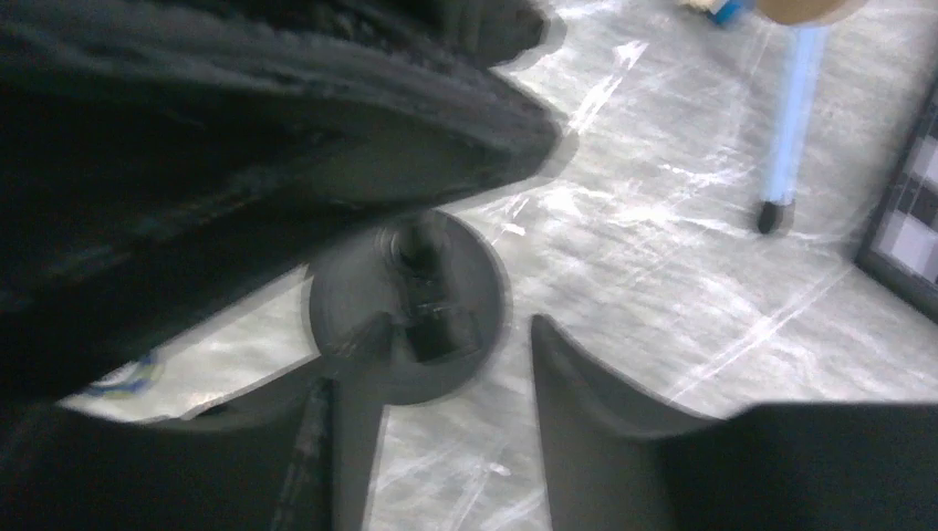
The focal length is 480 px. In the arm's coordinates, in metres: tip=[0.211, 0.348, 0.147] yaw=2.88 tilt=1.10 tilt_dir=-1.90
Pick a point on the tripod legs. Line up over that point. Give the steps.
Tripod legs: pixel (791, 123)
Where the gripper would land: (435, 347)
Gap right in the picture ~ 0.200 m
Gap up in the picture ~ 0.127 m
Picture right, in the arm's axes = (cos(yaw), sin(yaw)) = (cos(2.88), sin(2.88)) = (-0.966, 0.259)
Picture up, in the arm's axes = (-sin(yaw), cos(yaw)) = (-0.259, -0.966)
Move = gap right * picture right + gap up * picture up = 0.200 * (-0.966, 0.259) + 0.127 * (-0.259, -0.966) = (-0.226, -0.071) m
Goal = tip + move = (0.211, 0.348) + (-0.226, -0.071) = (-0.015, 0.277) m
Length of the move = sqrt((-0.226)**2 + (-0.071)**2) = 0.237 m
Already lined up (within 0.02 m)? 0.237 >= 0.02, so no
